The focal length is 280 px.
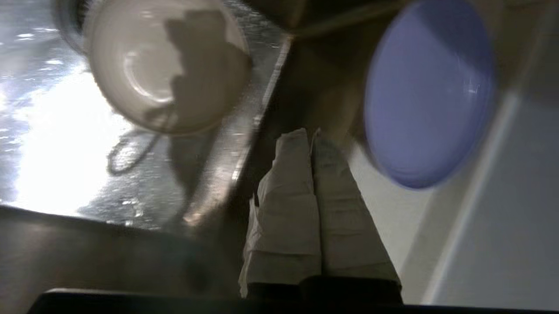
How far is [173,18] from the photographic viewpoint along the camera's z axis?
1.200 ft

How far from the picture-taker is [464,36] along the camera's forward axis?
31.6cm

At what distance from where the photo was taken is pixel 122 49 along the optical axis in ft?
1.160

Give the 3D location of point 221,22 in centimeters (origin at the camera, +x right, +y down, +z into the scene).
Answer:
(-8.3, -18.9, 38.9)

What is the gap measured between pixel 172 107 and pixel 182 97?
21mm

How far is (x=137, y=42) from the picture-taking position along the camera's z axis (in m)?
0.359

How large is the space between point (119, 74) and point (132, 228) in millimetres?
225

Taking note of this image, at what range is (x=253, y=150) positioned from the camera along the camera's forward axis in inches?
18.60

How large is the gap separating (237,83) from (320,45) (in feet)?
0.437

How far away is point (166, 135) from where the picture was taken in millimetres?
415

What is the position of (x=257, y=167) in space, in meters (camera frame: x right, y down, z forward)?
(-0.038, 0.015, 0.462)

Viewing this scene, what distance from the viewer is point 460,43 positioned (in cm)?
32.0

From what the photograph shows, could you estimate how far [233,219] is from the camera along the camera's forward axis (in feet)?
1.540

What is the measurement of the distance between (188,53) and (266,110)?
14.7 cm

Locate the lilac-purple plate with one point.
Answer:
[430,91]
